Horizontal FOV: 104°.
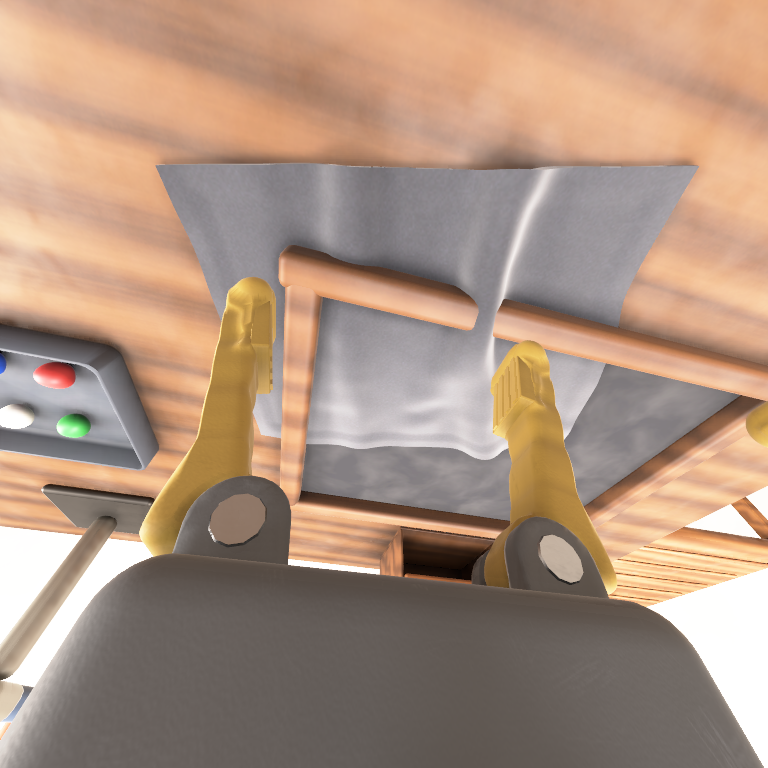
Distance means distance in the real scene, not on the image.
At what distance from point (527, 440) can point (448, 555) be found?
18.68 inches

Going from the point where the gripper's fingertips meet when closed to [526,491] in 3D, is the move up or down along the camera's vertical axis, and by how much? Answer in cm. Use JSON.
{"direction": "down", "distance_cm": 5.1}

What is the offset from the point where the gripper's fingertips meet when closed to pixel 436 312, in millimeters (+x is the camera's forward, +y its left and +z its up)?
(48, -27, 23)

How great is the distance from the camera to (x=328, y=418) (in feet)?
0.873

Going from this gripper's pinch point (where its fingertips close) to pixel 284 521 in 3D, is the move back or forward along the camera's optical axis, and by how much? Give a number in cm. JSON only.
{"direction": "back", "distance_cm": 7.9}

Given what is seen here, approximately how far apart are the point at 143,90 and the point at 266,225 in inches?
2.85

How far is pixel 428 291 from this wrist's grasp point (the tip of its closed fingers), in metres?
0.058

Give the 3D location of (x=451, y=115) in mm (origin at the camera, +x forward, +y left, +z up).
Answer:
(144, -32, 129)

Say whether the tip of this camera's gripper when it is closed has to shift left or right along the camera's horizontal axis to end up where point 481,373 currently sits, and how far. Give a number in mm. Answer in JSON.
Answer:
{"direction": "right", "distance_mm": 64}

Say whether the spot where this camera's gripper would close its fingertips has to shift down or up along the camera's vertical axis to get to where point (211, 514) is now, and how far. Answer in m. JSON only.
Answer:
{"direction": "down", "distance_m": 0.044}

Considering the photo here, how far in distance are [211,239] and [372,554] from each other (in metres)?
0.504

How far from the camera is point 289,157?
0.512 ft

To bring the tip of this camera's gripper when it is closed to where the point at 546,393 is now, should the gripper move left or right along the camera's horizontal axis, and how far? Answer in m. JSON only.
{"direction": "right", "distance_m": 0.057}

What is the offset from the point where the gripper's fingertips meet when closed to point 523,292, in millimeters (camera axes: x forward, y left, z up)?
(61, -86, 39)

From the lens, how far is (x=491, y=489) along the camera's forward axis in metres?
0.344

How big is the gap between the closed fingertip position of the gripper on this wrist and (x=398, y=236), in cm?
7.8

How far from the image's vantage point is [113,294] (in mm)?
209

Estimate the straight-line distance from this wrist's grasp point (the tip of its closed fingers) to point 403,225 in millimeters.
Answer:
80

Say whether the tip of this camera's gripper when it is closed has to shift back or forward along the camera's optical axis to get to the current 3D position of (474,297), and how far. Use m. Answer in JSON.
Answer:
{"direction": "forward", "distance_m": 0.045}

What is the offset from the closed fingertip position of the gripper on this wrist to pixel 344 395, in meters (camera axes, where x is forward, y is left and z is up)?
(0.106, 0.036, -0.030)
